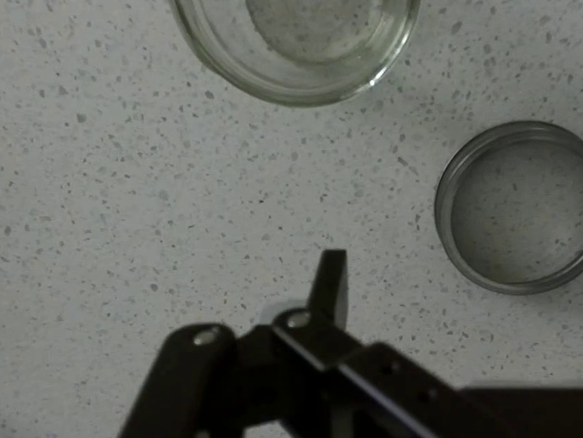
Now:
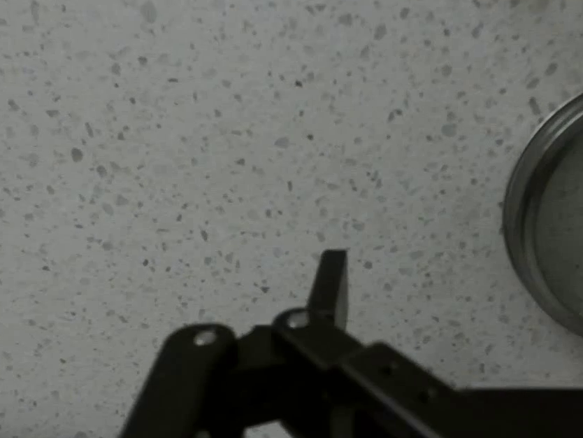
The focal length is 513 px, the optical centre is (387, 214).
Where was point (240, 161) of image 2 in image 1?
[246, 256]
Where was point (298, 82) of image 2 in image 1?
[260, 200]
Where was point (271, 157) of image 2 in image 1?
[263, 247]
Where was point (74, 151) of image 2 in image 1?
[152, 285]
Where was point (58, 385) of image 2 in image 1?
hidden
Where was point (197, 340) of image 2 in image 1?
on the gripper
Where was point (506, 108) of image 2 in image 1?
[386, 168]
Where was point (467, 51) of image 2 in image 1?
[348, 146]
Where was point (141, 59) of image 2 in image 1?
[169, 221]
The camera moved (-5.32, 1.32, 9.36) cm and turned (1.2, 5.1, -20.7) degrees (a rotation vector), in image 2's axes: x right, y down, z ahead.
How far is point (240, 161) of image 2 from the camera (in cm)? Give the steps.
In image 1: (246, 256)
Lens distortion: small
Corrected for the turn = (246, 256) rotated by (-1.2, -5.1, 20.7) degrees = (188, 205)
Disparity in x = 188 - 240 = -52 px
Pixels from centre = 188 - 387 = -199 px
Depth = (focal length * move right - pixels from centre * move ahead) / disparity = (513 * (-5.32) - (-199) * 9.36) / (-52) = (-2729.16 - (-1862.64)) / (-52) = -866.52 / (-52) = 16.7 cm
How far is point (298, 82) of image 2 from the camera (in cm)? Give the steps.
In image 1: (260, 200)
Lens distortion: small
Corrected for the turn = (260, 200) rotated by (-1.2, -5.1, 20.7) degrees = (223, 157)
Disparity in x = 223 - 298 = -75 px
Pixels from centre = 223 - 387 = -164 px
Depth = (focal length * move right - pixels from centre * move ahead) / disparity = (513 * (-5.32) - (-164) * 9.36) / (-75) = (-2729.16 - (-1535.04)) / (-75) = -1194.12 / (-75) = 15.9 cm
